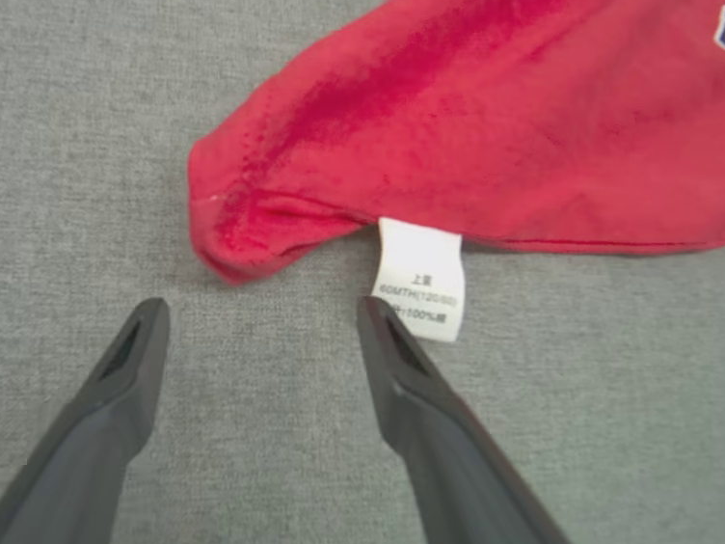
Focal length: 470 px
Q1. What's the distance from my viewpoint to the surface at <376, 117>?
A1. Maybe 14.1 cm.

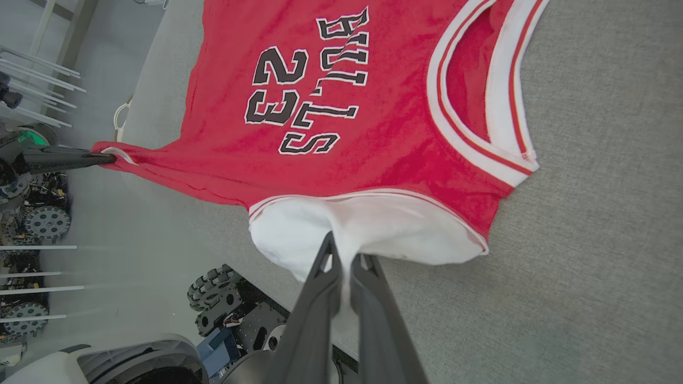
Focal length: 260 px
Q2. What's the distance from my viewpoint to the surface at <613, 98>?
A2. Maybe 16.8 cm.

